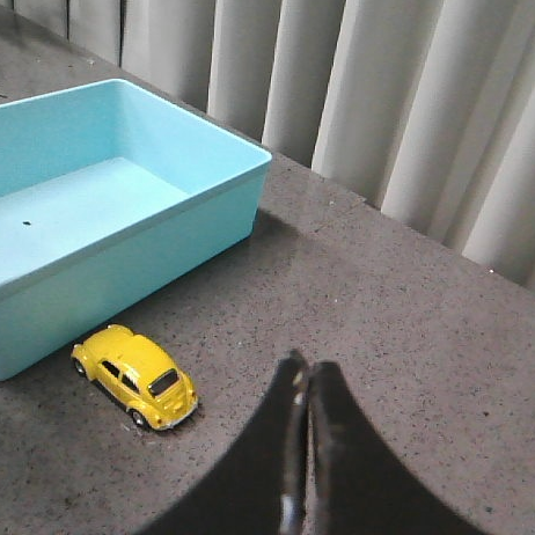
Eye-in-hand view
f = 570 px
Operator: To slide the yellow beetle to the nearest side edge of the photo, which way should it move, right or left?
Robot: Left.
Operator: Would the centre of the photo get closer to the blue box at column 109, row 190 if the blue box at column 109, row 190 were nudged slightly leftward?
Robot: No.
Operator: If the blue box at column 109, row 190 were shoved to the right across the picture, would it head toward the edge or the middle?
Robot: The middle.
